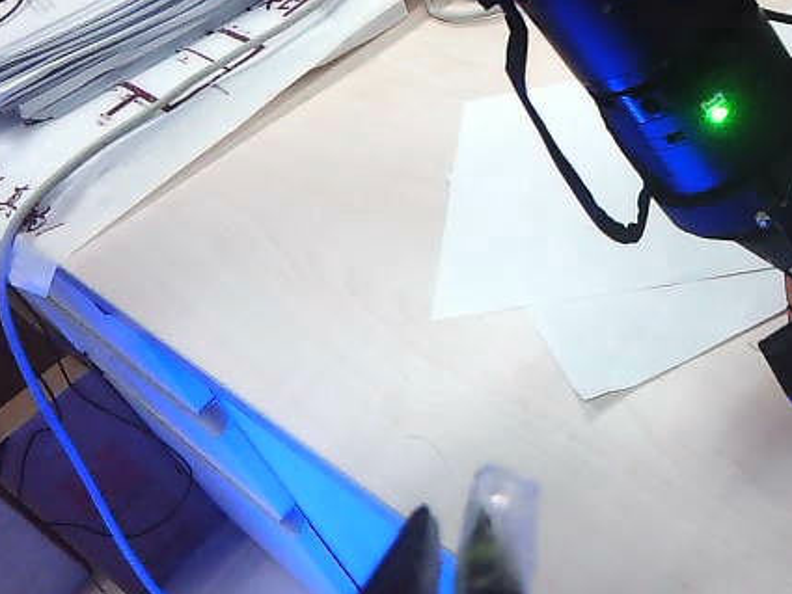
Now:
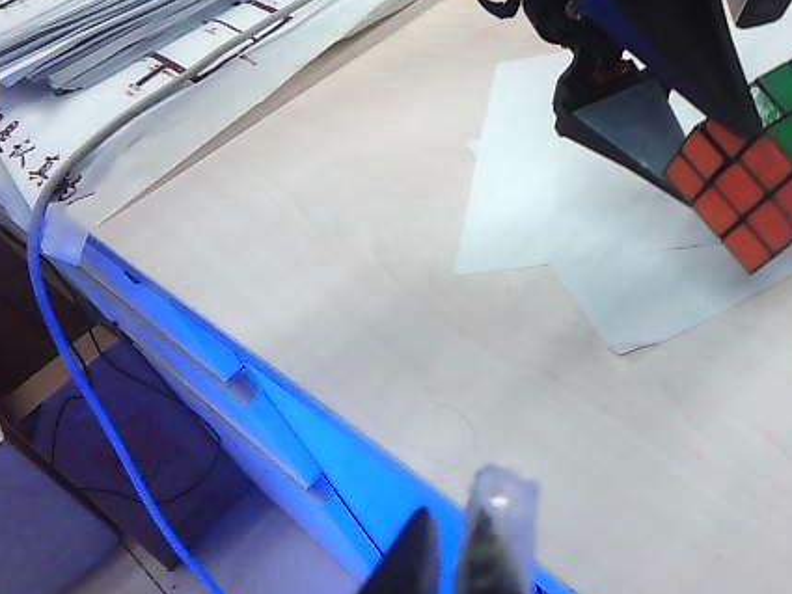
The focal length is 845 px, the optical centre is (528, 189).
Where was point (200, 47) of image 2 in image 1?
[171, 76]
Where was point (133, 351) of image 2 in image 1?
[103, 381]
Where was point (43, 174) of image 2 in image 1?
[12, 204]
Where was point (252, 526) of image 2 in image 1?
[225, 559]
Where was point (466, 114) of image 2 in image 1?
[439, 142]
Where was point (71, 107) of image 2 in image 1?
[41, 136]
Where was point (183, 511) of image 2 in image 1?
[154, 545]
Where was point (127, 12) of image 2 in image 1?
[98, 41]
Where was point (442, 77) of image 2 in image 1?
[415, 105]
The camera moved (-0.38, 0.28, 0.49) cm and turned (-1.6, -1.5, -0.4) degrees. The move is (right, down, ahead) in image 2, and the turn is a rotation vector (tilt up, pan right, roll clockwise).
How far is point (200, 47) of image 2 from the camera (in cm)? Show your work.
In image 1: (171, 76)
Lens distortion: small
Without the rotation = (171, 76) rotated by (1.6, 1.5, 0.4) degrees = (196, 51)
Disparity in x = 196 - 200 = -4 px, too small to triangulate
Estimated depth ~ 68.9 cm
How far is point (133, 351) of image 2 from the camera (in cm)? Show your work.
In image 1: (103, 381)
Lens distortion: small
Without the rotation = (103, 381) rotated by (1.6, 1.5, 0.4) degrees = (132, 351)
Disparity in x = 132 - 133 = -1 px, too small to triangulate
Estimated depth ~ 112.3 cm
